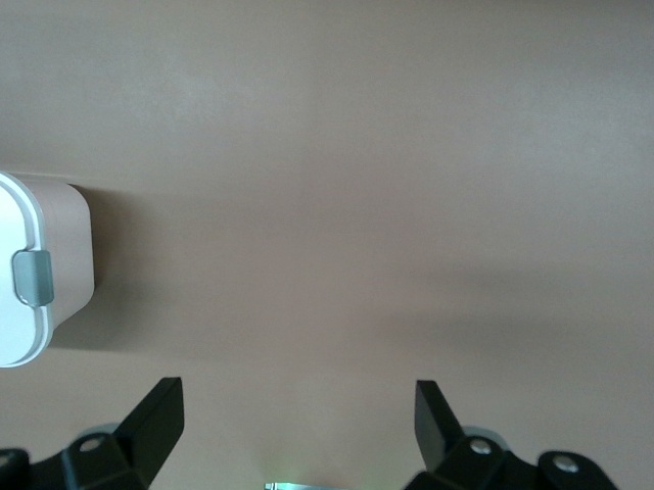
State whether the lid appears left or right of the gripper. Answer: left
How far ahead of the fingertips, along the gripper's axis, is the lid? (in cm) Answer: 27.9 cm
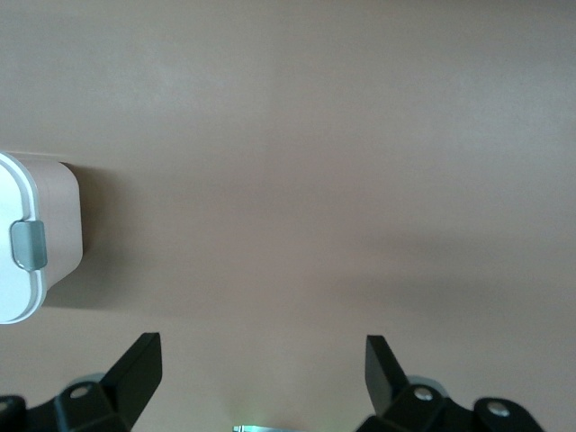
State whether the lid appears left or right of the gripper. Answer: left
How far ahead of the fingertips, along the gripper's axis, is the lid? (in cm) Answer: 27.8 cm
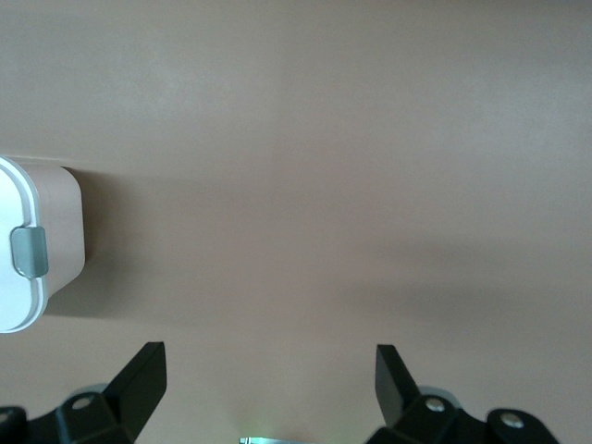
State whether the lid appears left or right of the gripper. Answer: left
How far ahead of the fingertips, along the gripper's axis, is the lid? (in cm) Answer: 27.8 cm
